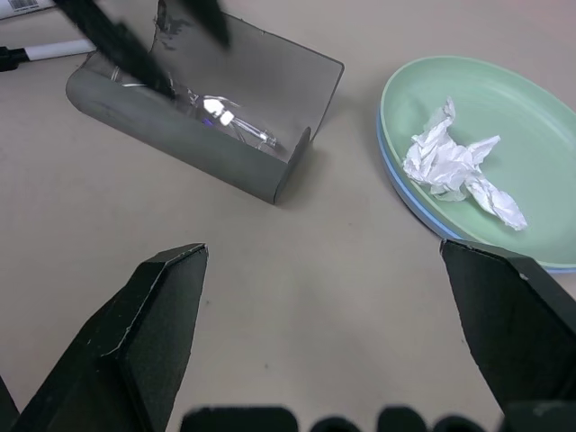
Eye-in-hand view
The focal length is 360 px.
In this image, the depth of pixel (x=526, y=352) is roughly 3 inches.
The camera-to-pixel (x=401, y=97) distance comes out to 9 inches.
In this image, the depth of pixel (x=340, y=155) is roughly 8 inches.
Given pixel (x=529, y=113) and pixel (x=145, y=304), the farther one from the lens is pixel (x=529, y=113).
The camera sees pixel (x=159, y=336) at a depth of 3 inches.
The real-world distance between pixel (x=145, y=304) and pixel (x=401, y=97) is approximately 8 inches.
